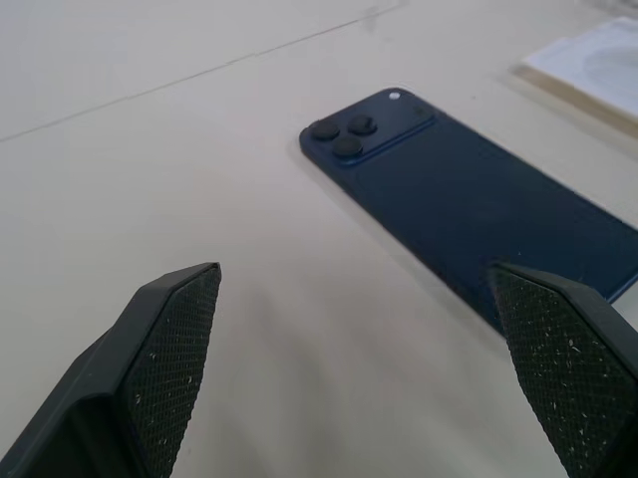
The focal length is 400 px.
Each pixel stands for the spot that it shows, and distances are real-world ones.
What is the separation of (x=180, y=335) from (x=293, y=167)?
0.15 meters

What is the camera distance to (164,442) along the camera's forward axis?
0.224 feet

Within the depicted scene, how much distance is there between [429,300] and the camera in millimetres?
153

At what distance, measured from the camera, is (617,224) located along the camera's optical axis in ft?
0.53

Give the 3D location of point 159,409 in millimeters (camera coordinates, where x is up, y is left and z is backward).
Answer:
(-29, 27, -66)

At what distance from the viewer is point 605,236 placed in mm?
158

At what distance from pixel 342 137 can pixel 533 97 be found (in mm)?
126

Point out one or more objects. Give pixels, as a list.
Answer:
- phone [469, 200]

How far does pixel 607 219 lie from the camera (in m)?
0.16

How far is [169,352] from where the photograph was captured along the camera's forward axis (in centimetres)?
7.1

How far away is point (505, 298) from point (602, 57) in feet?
0.82

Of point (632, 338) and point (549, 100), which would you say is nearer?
point (632, 338)

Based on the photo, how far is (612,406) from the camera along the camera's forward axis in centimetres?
6.0

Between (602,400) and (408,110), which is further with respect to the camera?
(408,110)

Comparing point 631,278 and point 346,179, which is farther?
point 346,179

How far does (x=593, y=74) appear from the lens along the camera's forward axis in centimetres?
24.2

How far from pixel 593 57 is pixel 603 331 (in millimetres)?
268

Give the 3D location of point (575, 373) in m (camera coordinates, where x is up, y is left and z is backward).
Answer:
(-0.023, -0.045, -0.069)
